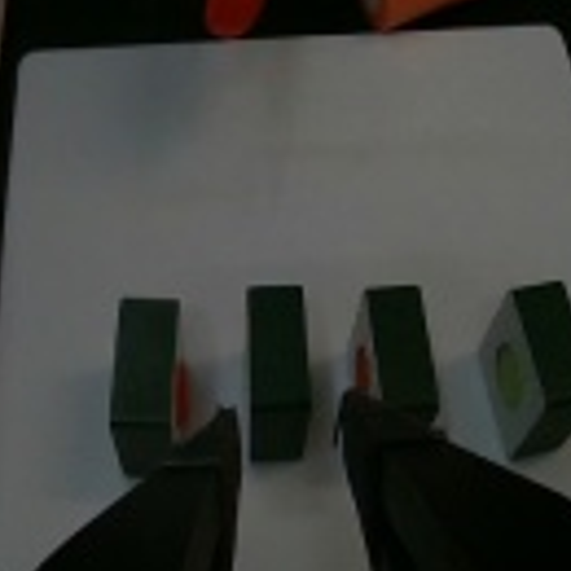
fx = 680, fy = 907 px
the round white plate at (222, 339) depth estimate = No round white plate in view
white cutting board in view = True
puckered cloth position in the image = Puckered cloth not found
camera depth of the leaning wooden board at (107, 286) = Not in view
